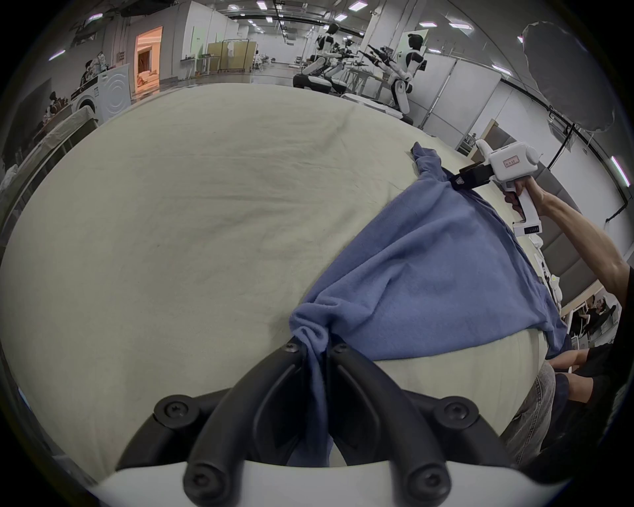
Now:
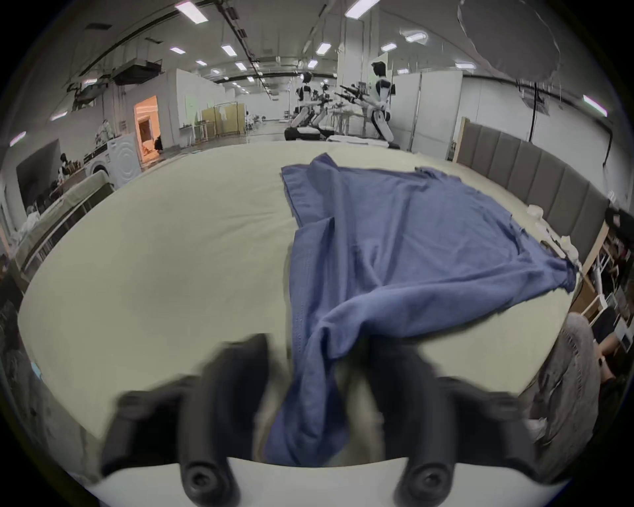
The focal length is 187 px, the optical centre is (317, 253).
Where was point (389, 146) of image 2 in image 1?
[403, 118]
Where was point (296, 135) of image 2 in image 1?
[306, 83]
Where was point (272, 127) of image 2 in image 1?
[281, 71]
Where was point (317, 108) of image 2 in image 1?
[334, 61]
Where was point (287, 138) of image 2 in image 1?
[295, 84]
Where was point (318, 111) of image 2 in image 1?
[334, 64]
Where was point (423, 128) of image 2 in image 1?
[441, 111]
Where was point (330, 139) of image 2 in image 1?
[346, 96]
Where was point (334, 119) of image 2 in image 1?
[349, 76]
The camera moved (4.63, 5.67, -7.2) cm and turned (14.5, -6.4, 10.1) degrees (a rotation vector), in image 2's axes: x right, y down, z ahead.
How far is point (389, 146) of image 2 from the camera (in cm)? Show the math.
Same point in image 1: (403, 118)
Lens distortion: too large to triangulate
Estimated depth ~ 218.4 cm
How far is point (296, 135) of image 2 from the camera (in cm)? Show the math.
Same point in image 1: (306, 83)
Lens distortion: too large to triangulate
Estimated depth ~ 312.0 cm
